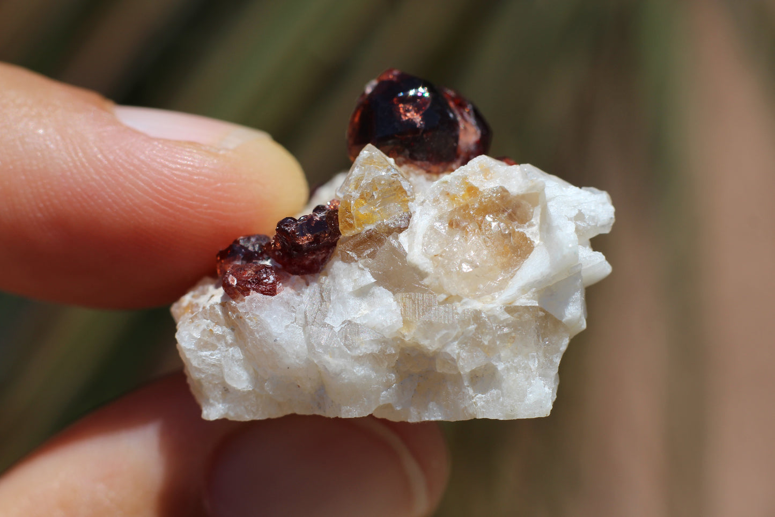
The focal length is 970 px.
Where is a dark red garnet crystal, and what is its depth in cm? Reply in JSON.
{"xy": [417, 123], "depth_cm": 7.1}
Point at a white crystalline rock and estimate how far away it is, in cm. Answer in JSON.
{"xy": [412, 304], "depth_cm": 6.4}
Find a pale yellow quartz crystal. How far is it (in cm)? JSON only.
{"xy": [374, 196], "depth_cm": 6.5}
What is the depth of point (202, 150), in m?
0.083
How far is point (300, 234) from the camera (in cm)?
6.6
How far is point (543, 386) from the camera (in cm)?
6.4
